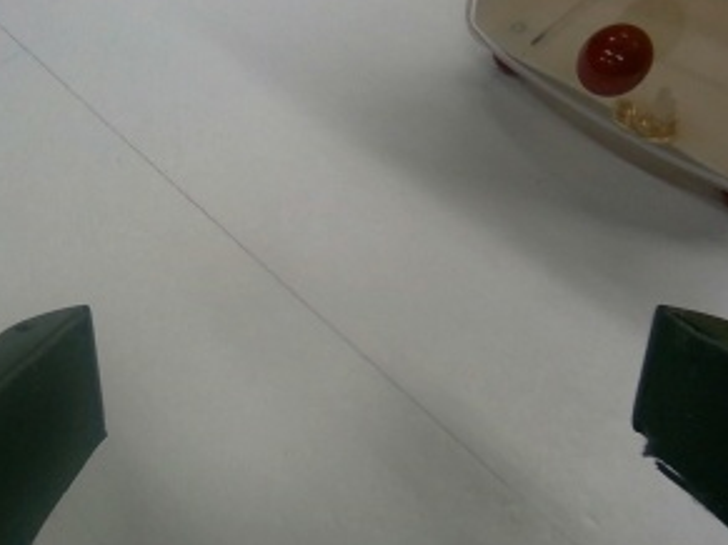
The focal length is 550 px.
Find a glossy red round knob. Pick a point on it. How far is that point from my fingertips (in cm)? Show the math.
Where the fingertips would meet: at (359, 323), depth ≈ 11.2 cm
Glossy red round knob: at (614, 63), depth ≈ 13.5 cm
Ahead = object depth - fingertip depth = 13.5 - 11.2 = 2.3 cm
Right of the fingertips ≈ 6.6 cm
Down from the fingertips ≈ -6.4 cm
Straight-line distance = sqrt(ahead^2 + right^2 + down^2) = sqrt(2.3^2 + 6.6^2 + (-6.4)^2) = 9.5 cm
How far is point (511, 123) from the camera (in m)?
0.200
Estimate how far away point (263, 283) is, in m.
0.184
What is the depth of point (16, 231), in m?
0.207
